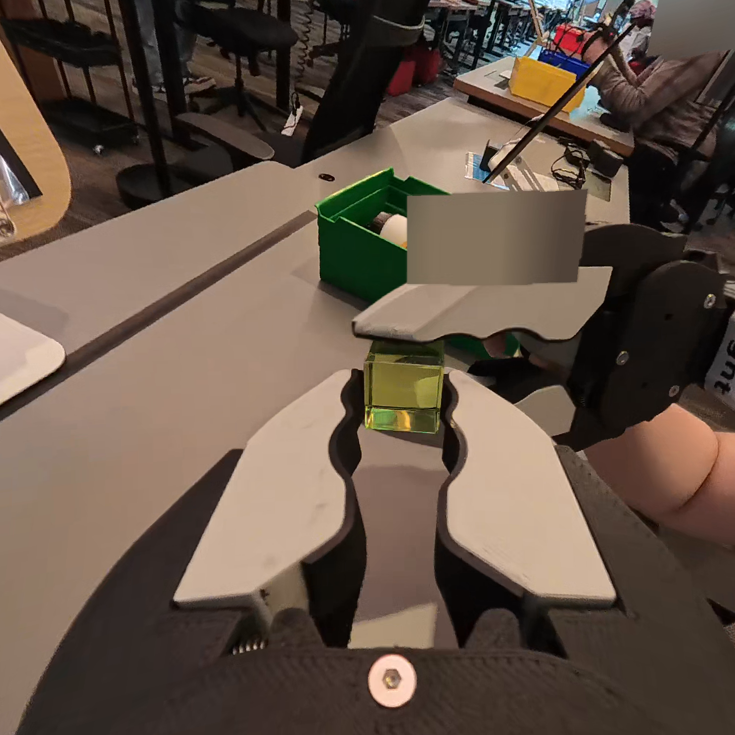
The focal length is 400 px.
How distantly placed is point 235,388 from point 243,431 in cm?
5.5

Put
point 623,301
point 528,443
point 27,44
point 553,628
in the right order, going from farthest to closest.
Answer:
point 27,44, point 623,301, point 528,443, point 553,628

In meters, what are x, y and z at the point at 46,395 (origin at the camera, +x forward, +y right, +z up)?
(0.376, -0.275, -0.029)

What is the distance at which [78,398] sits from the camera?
1.242ft

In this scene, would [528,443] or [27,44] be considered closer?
[528,443]

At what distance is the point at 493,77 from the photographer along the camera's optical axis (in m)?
1.861

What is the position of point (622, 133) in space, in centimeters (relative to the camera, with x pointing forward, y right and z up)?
(166.0, 106.4, 95.2)

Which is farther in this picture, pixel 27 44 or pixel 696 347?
pixel 27 44

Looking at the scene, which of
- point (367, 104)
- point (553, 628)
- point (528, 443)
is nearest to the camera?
point (553, 628)

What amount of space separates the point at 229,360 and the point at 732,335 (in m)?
0.411

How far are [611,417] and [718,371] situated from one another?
4.7 cm

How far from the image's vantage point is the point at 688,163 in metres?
1.573

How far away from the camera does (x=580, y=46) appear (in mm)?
2479

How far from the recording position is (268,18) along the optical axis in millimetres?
2619

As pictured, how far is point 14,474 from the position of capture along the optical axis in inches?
12.64

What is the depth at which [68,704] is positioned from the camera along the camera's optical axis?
0.164ft

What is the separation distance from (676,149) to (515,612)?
2.214 meters

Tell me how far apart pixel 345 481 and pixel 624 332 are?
5.06 inches

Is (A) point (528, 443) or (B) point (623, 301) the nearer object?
(A) point (528, 443)

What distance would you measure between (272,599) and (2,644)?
30.3cm

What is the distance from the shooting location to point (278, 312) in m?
0.512

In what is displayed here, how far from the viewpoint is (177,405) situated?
39.0cm

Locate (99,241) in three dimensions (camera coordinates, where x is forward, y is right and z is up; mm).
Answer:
(547, -326, 147)
